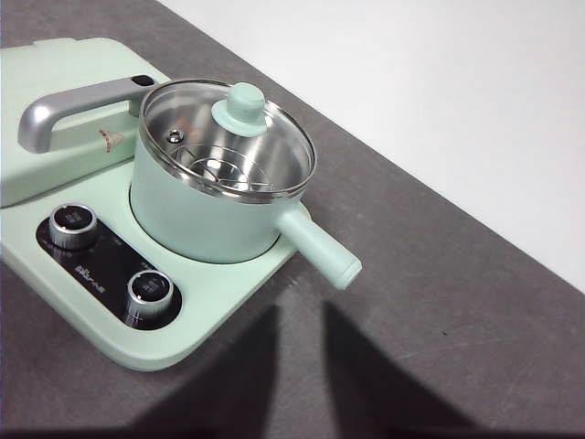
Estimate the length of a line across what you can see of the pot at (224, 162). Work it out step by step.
Real size ≈ 16.8 cm
Endpoints: (178, 253), (213, 80)
Size in pixels = √((213 - 178)² + (253 - 80)²) = 177 px
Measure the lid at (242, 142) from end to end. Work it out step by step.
Real size ≈ 15.3 cm
Endpoints: (140, 133), (313, 149)
Size in pixels = √((313 - 140)² + (149 - 133)²) = 174 px
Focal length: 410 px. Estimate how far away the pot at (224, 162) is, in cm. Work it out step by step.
Depth = focal length × real size / size in pixels = 410 × 16.8 / 177 = 38.9 cm
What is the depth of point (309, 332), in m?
0.425
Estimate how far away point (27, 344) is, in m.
0.319
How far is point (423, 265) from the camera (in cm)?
57.1
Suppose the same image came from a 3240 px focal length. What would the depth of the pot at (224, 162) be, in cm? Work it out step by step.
Depth = focal length × real size / size in pixels = 3240 × 16.8 / 177 = 307.5 cm
